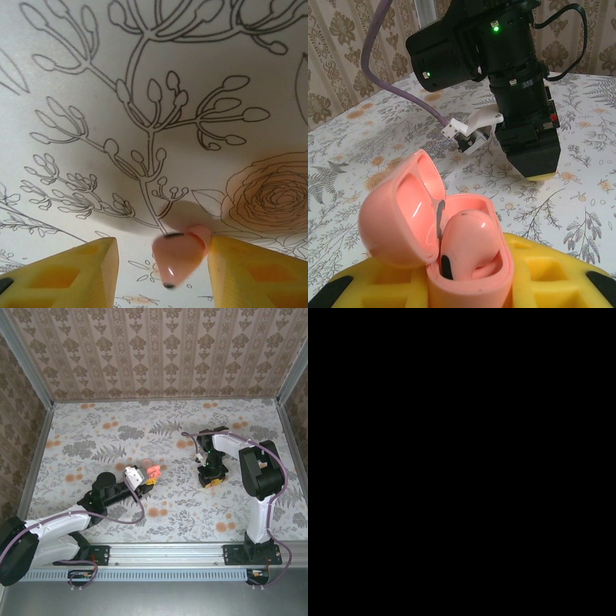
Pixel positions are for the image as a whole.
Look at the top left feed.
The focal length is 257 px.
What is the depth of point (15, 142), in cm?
7.3
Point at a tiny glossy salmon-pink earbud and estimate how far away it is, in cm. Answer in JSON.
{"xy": [179, 255], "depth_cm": 8.5}
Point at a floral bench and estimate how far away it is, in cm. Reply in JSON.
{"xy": [145, 72], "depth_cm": 5.5}
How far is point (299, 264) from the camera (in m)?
0.067
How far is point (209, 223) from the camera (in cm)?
9.0
